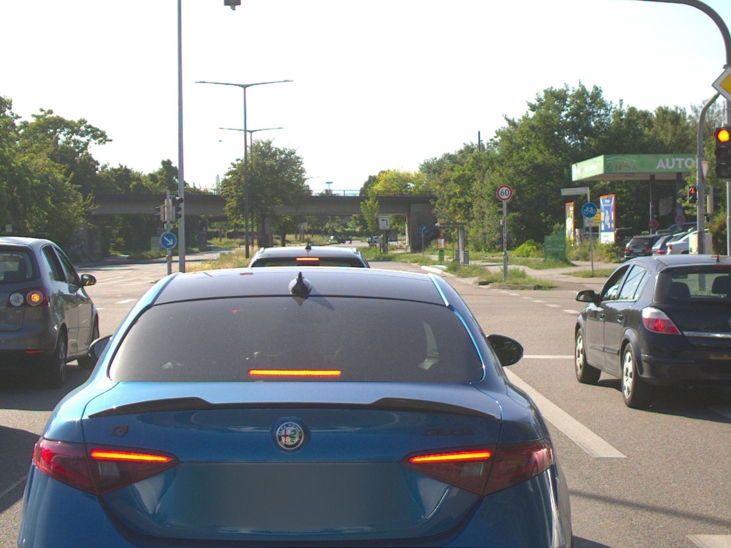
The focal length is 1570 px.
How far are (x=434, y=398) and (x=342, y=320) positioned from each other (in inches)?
15.0

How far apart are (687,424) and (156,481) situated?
9.58 meters

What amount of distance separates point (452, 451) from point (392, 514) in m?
0.26

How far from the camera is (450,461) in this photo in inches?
182

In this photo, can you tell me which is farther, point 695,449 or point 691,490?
point 695,449

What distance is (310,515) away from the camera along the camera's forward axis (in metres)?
4.53

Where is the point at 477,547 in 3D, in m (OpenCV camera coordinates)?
(0.33, 0.80, 4.61)

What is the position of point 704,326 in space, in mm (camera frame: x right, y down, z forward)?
(3048, 467, 14089)

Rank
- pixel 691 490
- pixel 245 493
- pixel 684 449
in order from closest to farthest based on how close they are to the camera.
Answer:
1. pixel 245 493
2. pixel 691 490
3. pixel 684 449

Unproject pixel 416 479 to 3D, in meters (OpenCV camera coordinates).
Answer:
(0.15, 0.59, 4.53)

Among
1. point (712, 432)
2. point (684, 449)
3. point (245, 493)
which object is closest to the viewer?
point (245, 493)

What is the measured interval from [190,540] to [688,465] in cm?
707

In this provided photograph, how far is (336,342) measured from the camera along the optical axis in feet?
15.4

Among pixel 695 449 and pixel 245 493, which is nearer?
pixel 245 493

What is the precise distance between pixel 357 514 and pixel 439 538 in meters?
0.25

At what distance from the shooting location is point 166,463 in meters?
4.60

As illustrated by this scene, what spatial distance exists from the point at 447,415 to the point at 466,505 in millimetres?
307

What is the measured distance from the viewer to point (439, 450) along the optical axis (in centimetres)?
452

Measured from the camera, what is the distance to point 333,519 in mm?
4612

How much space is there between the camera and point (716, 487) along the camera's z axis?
32.8 feet

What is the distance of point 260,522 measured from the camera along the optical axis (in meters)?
4.59

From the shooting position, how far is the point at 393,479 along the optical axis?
180 inches

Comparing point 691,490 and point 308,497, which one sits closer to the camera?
point 308,497
